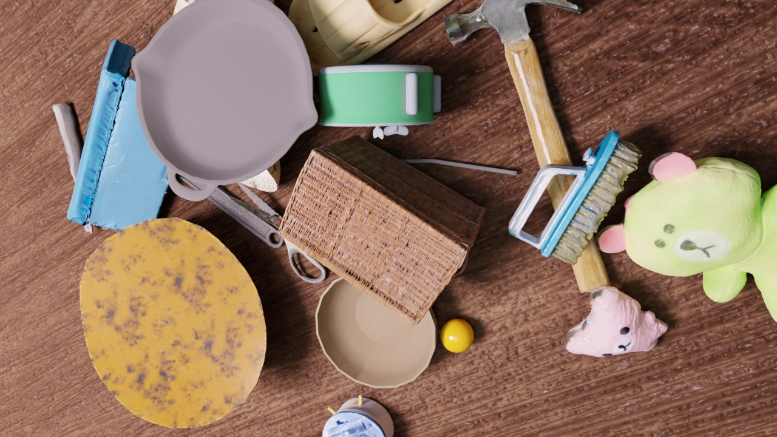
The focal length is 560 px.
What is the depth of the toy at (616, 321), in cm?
60.1
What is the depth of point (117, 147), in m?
0.674
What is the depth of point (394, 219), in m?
0.557
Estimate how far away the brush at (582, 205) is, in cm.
55.3
